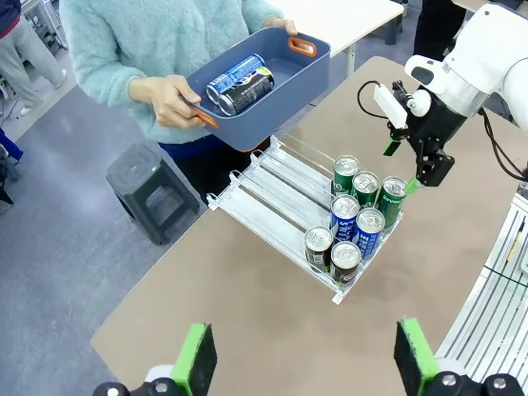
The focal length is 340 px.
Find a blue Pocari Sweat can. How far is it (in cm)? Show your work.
Pixel: (371, 220)
Edge pixels: (355, 232), (379, 235)
Size in the image = sqrt((379 - 355)^2 + (235 - 232)^2) = 24 px
Actual size ≈ 4.4 cm
Depth = focal length * actual size / size in the image = 340 * 4.4 / 24 = 62.3 cm
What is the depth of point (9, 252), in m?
1.743
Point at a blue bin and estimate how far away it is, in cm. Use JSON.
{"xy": [280, 49], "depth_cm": 75.7}
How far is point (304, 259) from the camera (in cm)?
71.5
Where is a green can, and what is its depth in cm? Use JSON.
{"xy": [392, 196], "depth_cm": 62.2}
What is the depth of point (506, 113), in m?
2.159
